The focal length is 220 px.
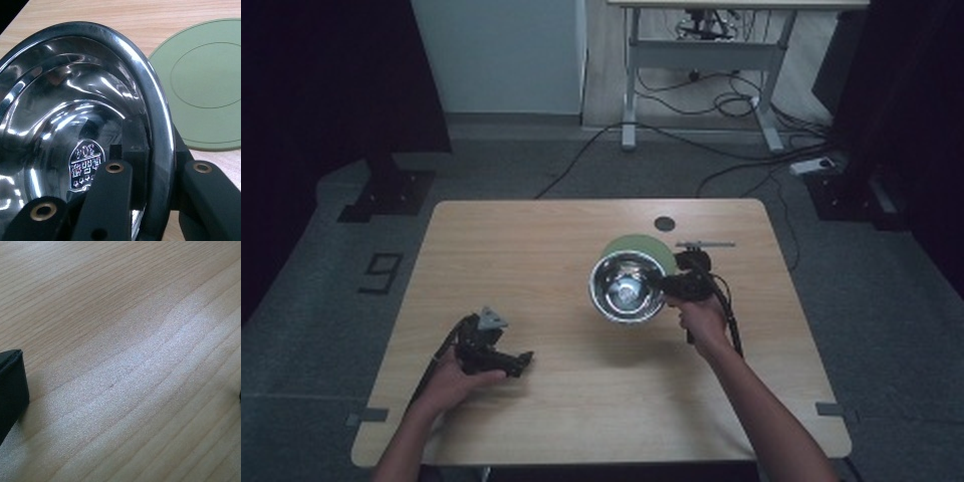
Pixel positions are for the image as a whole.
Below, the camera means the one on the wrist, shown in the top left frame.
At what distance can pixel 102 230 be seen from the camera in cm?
4.8

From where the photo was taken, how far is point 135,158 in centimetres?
7.6

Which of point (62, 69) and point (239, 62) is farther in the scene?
point (239, 62)

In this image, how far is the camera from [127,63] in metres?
0.096

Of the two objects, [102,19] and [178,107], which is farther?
[102,19]

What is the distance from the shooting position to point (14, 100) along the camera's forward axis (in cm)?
17.9

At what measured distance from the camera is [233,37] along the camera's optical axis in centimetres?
22.7

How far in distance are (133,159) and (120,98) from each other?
0.270ft

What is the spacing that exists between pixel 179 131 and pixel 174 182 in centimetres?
13.0

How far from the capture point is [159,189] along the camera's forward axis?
0.246ft

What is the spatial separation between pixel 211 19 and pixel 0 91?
0.241 metres

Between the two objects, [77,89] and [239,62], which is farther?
[239,62]

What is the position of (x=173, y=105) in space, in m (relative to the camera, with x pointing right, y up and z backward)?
(0.053, 0.015, -0.216)

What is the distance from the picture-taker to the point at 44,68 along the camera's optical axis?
0.554 ft

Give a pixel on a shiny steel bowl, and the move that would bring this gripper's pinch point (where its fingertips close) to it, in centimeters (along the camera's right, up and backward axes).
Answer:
[54, 131], offset (-6.6, -0.2, -7.1)

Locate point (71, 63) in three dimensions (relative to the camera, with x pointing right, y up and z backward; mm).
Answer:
(-36, 42, -162)

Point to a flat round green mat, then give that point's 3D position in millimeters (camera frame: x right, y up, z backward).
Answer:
[234, 79], at (108, 39, -203)

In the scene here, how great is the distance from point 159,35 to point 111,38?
0.646ft

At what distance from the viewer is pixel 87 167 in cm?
16.6
